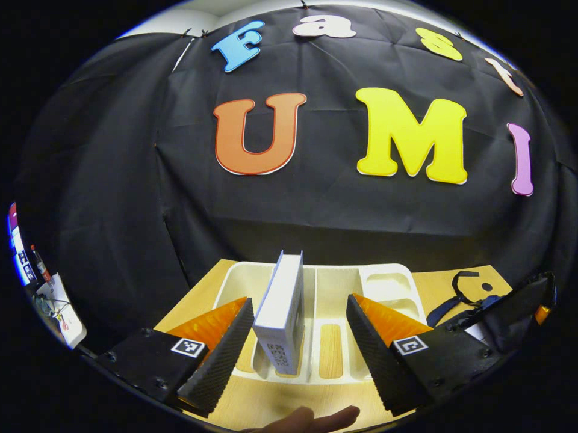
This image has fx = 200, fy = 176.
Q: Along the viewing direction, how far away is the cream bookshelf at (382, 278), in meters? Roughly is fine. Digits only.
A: 0.29
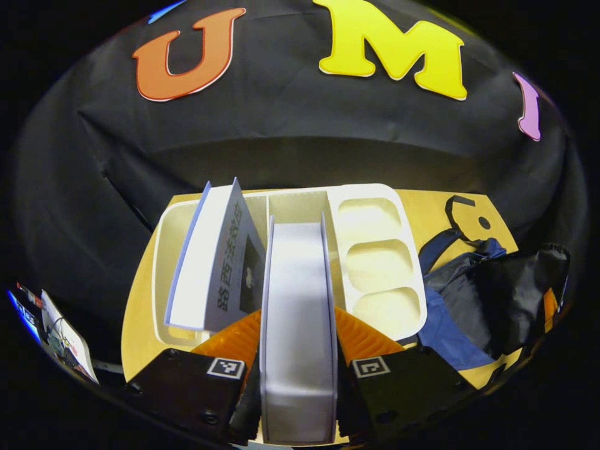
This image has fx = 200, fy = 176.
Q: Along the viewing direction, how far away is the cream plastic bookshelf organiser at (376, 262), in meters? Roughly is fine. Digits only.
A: 0.23
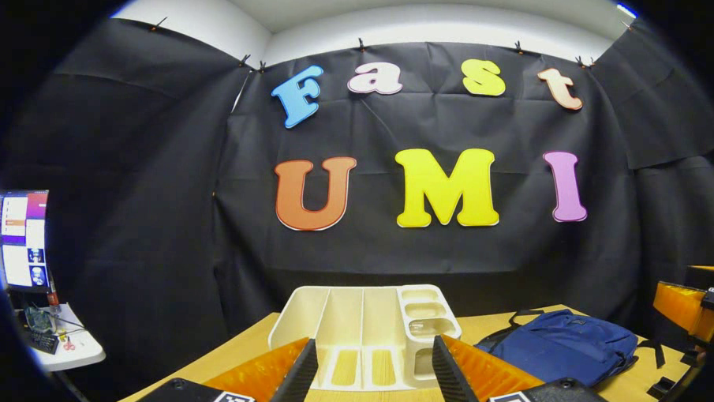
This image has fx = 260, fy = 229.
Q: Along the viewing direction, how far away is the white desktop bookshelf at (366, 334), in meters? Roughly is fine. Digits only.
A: 0.51
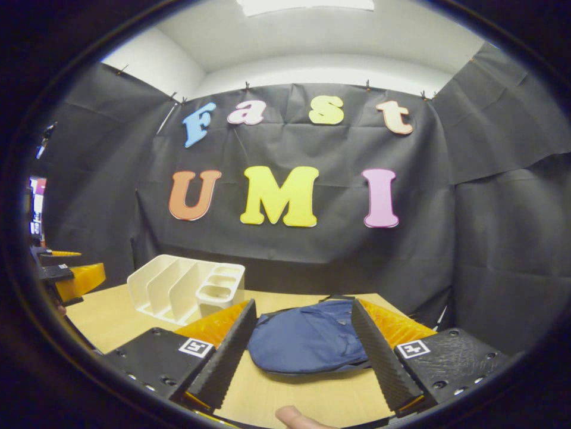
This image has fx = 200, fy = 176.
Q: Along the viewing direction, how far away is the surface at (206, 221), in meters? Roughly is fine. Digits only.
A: 0.90
